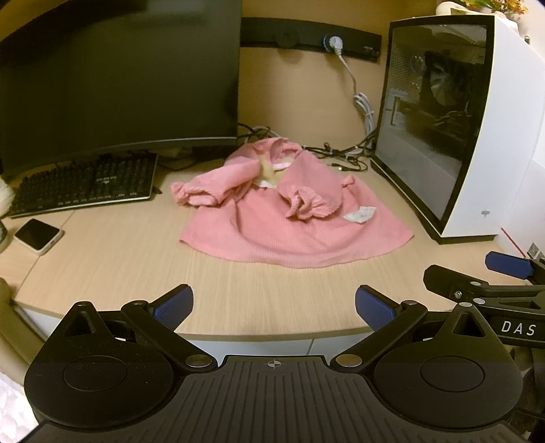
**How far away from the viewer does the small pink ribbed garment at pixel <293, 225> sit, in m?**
0.397 meters

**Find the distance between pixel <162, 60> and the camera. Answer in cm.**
36.8 centimeters

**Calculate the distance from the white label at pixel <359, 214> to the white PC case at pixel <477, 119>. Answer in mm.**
270 millimeters

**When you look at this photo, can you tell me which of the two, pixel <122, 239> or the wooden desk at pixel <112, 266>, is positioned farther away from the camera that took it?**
pixel <122, 239>

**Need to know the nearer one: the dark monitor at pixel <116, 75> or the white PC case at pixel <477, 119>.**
the white PC case

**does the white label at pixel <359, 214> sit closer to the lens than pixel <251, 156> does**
yes

